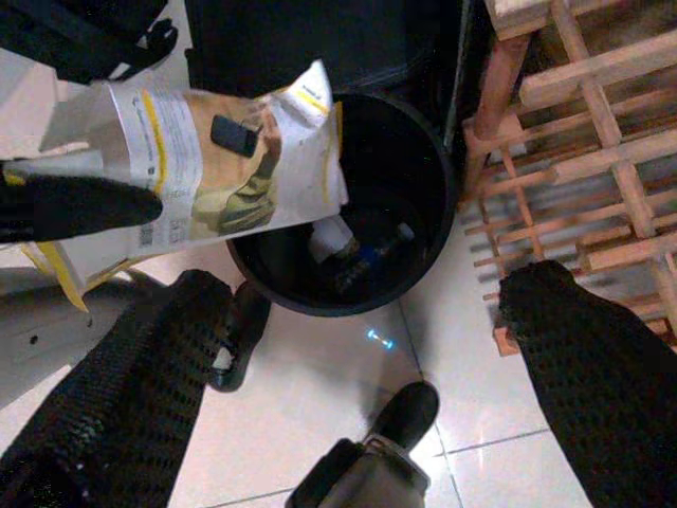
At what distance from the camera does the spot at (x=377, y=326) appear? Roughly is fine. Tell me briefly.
The spot at (x=377, y=326) is at a depth of 66 centimetres.

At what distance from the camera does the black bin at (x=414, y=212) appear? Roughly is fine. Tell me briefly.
The black bin at (x=414, y=212) is at a depth of 64 centimetres.

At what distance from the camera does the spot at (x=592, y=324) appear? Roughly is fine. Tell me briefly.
The spot at (x=592, y=324) is at a depth of 7 centimetres.

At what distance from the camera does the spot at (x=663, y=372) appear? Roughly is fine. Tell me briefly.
The spot at (x=663, y=372) is at a depth of 6 centimetres.

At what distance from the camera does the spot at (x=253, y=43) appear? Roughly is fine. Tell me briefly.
The spot at (x=253, y=43) is at a depth of 52 centimetres.

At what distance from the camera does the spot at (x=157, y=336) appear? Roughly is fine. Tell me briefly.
The spot at (x=157, y=336) is at a depth of 7 centimetres.

